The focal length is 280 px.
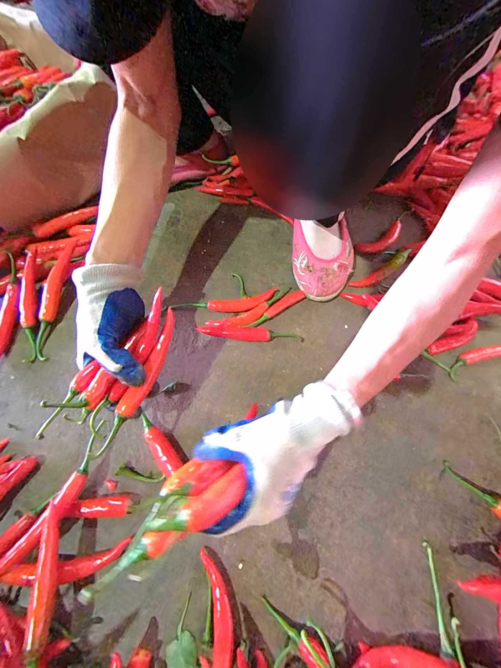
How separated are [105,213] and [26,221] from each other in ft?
0.768

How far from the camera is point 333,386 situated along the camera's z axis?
251 millimetres

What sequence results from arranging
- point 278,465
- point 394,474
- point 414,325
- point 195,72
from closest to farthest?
point 278,465
point 414,325
point 394,474
point 195,72

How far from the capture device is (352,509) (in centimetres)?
31.7

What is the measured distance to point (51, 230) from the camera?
447mm

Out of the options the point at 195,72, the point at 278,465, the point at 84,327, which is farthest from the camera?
the point at 195,72

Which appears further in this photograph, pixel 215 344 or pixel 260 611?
pixel 215 344

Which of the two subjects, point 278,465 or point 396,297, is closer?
point 278,465

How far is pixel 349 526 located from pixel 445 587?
106mm

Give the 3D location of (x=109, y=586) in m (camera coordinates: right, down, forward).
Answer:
(-0.145, 0.261, 0.287)

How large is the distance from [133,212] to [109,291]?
96 mm

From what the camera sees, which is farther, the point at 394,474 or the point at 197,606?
the point at 394,474

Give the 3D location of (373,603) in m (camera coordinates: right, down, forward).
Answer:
(0.125, 0.274, 0.282)

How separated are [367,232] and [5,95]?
731 millimetres

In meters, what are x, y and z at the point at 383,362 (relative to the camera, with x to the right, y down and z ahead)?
(0.119, 0.026, 0.250)

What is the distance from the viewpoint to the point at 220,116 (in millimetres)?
470

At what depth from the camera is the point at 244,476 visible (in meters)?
0.222

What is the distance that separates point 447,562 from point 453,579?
0.015 m

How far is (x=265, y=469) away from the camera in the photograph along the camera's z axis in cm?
21.8

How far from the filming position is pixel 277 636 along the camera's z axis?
272 millimetres

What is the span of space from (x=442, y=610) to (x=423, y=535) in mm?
61

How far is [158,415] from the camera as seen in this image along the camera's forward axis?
0.363 metres

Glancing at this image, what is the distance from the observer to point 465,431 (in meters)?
0.353
